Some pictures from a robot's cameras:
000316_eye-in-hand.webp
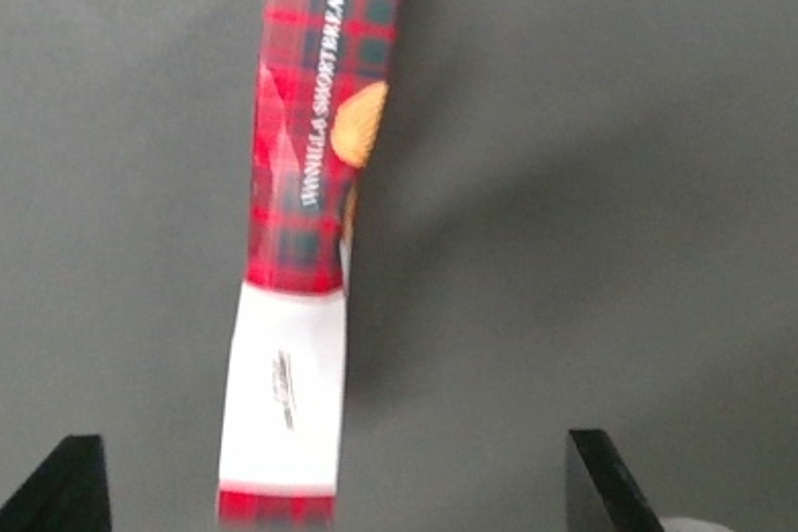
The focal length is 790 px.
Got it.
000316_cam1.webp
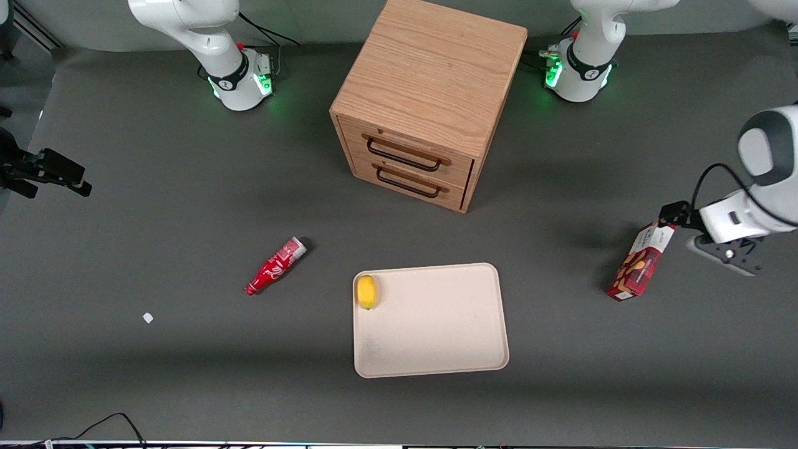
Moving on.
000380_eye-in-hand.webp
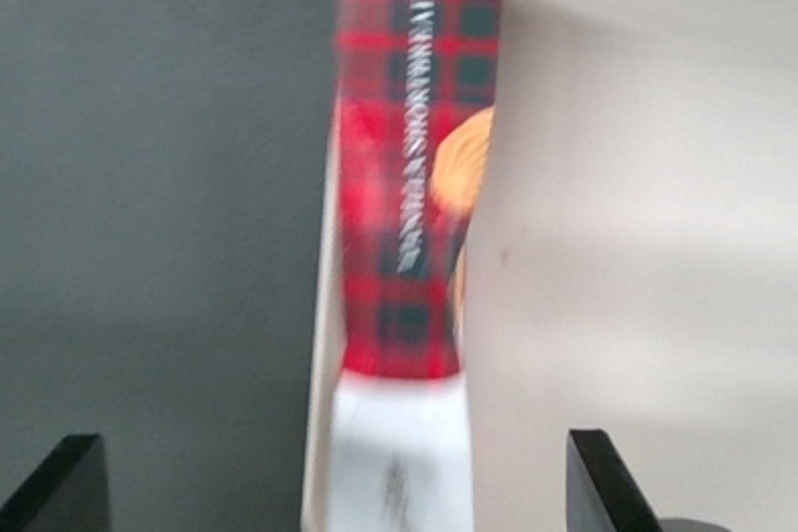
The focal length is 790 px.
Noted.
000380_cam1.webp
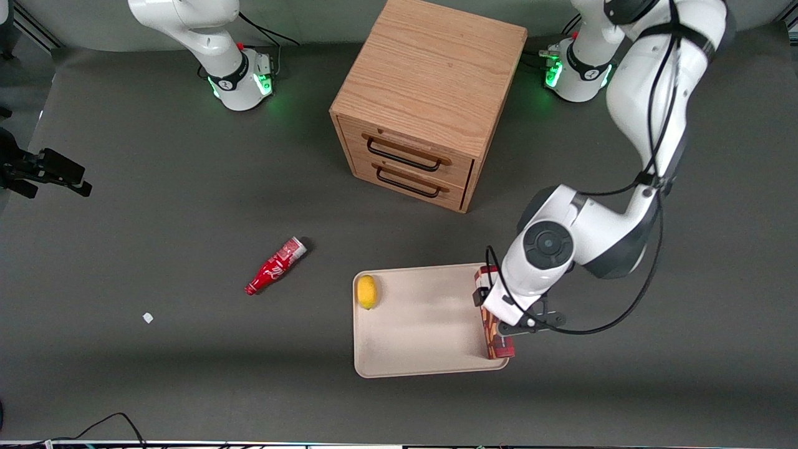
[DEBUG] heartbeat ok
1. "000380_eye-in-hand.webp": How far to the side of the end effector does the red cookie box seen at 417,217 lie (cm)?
Right by 1.9 centimetres
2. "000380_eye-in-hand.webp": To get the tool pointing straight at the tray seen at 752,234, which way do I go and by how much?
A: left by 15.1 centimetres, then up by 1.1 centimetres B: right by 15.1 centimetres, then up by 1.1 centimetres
B
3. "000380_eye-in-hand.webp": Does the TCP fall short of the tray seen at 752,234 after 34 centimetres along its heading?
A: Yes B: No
B
